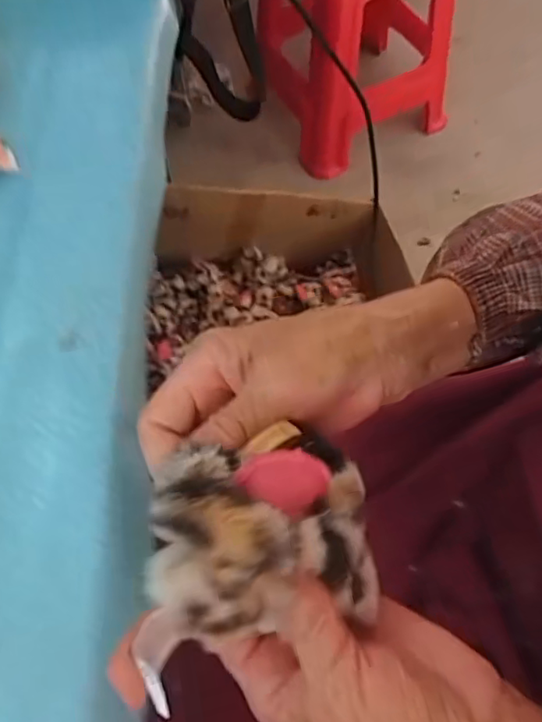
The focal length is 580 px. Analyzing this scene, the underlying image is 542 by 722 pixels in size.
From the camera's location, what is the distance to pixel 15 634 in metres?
0.265

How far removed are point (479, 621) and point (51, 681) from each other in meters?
0.269

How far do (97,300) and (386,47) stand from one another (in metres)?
1.508

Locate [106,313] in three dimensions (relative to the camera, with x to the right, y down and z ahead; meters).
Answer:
(-0.095, -0.028, 0.340)

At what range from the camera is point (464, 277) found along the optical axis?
0.299 metres

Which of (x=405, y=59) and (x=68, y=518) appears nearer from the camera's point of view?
(x=68, y=518)

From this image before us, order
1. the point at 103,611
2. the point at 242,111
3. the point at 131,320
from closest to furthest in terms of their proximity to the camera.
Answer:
the point at 103,611, the point at 131,320, the point at 242,111

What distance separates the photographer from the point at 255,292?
3.449 feet

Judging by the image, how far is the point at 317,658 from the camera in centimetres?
20.4

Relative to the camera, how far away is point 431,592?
411 millimetres

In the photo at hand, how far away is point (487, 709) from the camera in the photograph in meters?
0.211

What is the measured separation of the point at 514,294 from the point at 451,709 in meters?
0.196

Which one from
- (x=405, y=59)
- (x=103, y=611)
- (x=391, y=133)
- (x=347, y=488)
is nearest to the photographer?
(x=347, y=488)

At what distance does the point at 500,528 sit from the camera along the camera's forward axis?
0.373 meters

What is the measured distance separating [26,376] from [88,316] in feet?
0.155

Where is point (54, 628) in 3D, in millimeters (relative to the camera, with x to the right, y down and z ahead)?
(-99, 122, 267)

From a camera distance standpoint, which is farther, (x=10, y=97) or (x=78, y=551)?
(x=10, y=97)

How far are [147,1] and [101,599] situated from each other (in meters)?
0.489

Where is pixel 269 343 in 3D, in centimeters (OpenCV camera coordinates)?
(0.0, -0.7, 25.1)

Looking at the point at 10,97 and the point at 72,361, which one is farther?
the point at 10,97

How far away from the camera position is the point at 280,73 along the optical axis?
1.416 metres

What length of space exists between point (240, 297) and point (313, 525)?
2.808ft

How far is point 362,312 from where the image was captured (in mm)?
265
